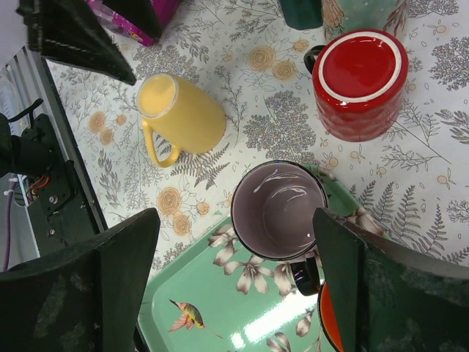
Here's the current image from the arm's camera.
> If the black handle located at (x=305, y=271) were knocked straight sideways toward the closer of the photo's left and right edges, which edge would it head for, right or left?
Right
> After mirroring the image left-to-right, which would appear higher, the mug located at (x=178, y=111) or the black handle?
The mug
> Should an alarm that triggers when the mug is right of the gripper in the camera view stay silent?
Yes
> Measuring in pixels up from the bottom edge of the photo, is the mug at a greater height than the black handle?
Yes
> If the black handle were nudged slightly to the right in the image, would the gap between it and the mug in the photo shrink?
No
